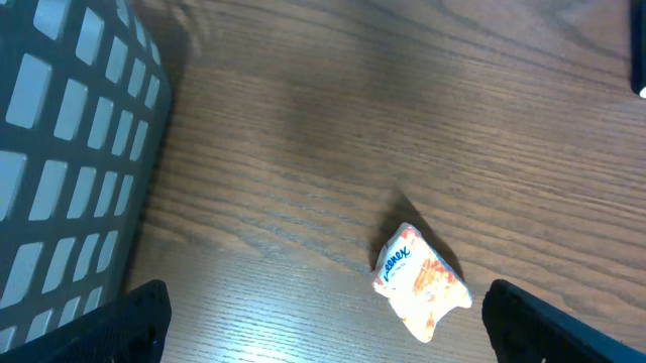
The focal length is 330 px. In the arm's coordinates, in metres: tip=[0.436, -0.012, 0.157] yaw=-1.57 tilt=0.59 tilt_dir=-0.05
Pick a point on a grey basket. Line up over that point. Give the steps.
Grey basket: at (86, 87)
Spot straight below the gripper: (316, 252)
Gap right in the image ≈ -0.108 m
Gap up in the image ≈ 0.082 m
Image right, in the arm's axes = (cos(yaw), sin(yaw)) = (cos(-1.57), sin(-1.57)) = (0.001, -1.000)
Image up, in the arm's axes = (-sin(yaw), cos(yaw)) = (1.000, 0.001)
Move = gap right × image right + gap up × image up = -0.108 × (0.001, -1.000) + 0.082 × (1.000, 0.001) = (0.082, 0.108) m
Goal = tip + move = (0.436, -0.012) + (0.082, 0.108) = (0.518, 0.096) m
Distance to move = √(0.082² + 0.108²) = 0.136 m
Lined up before moving (within 0.02 m)? 0.136 ≥ 0.02, so no
